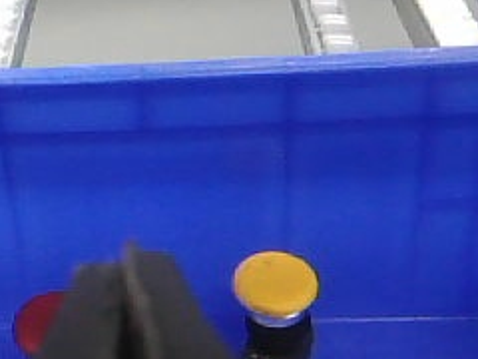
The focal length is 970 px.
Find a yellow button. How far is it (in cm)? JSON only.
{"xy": [277, 286], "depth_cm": 44.0}
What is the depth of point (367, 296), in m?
0.510
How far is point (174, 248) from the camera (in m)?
0.500
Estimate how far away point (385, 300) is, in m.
0.511
